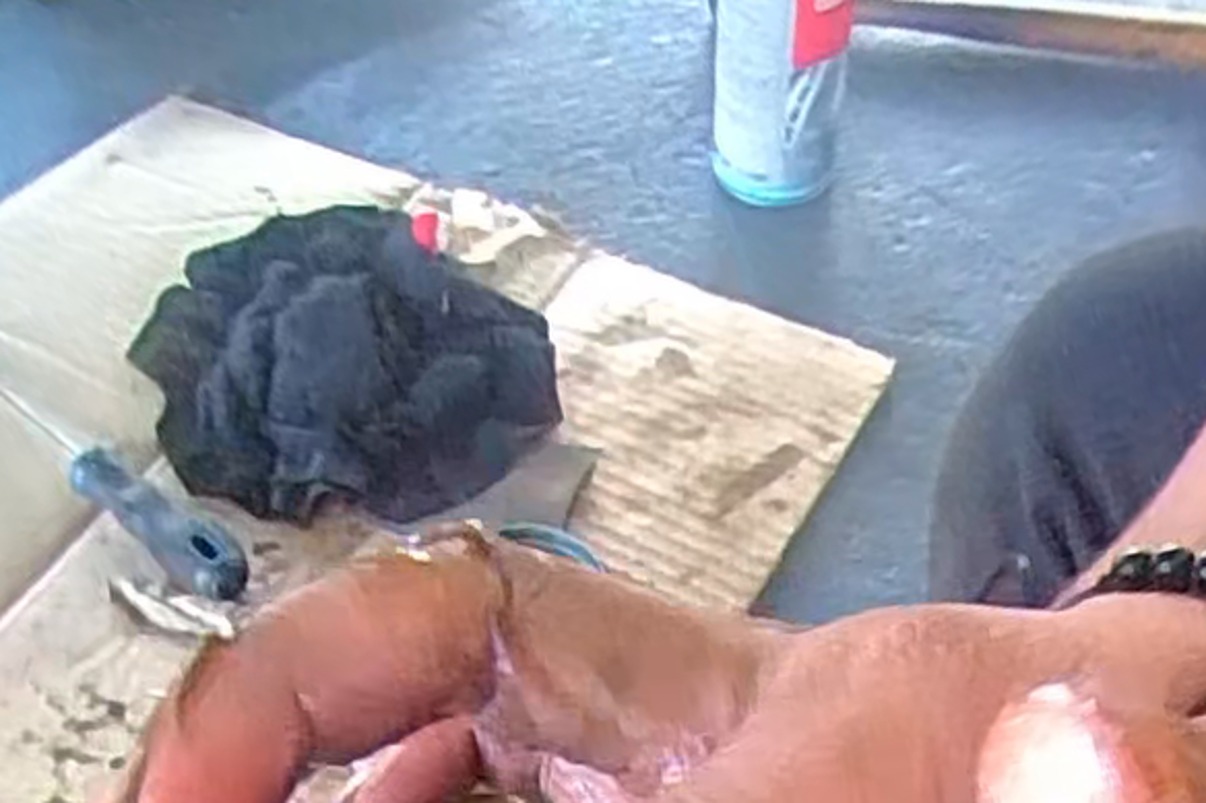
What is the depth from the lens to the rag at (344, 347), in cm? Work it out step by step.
Opposite edges: (129, 360), (556, 360)
Physical span parallel to the image plane ≈ 19.7 cm
Span in the image = 556 − 129 = 427 px
Focal length ≈ 1420 px
Depth = focal length × physical span ÷ span in the image = 1420 × 19.7 ÷ 427 = 65.5 cm
